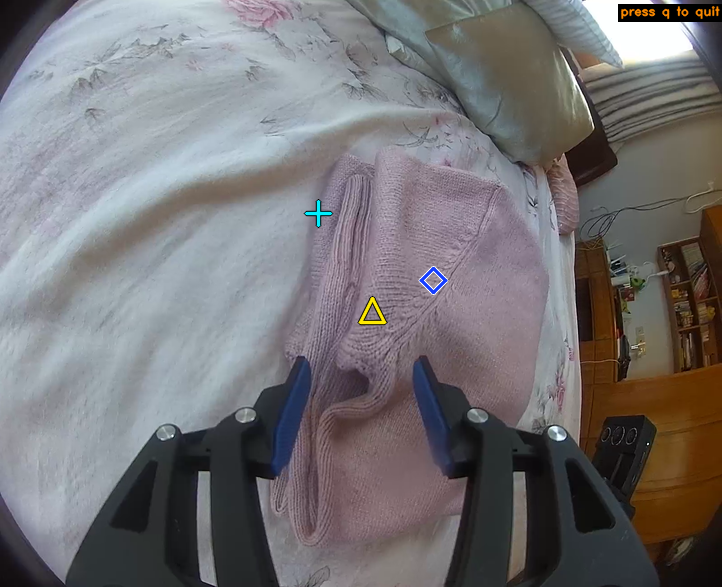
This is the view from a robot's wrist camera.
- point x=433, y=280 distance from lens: 163 millimeters
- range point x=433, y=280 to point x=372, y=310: 46 millimeters
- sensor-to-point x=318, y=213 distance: 185 millimeters
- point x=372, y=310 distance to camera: 144 millimeters
